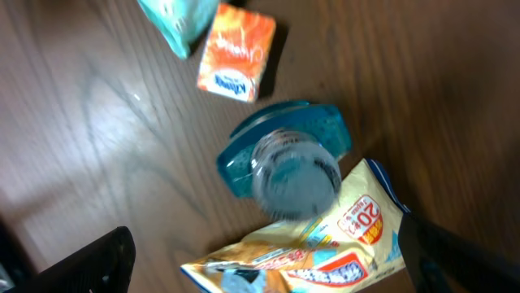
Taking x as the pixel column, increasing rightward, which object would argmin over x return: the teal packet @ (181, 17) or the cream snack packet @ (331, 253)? The teal packet
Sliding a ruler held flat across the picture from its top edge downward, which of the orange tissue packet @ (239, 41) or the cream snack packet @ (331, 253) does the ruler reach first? The orange tissue packet
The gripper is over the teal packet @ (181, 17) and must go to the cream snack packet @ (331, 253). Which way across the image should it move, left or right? Right
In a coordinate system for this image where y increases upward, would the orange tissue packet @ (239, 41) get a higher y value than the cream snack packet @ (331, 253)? Yes
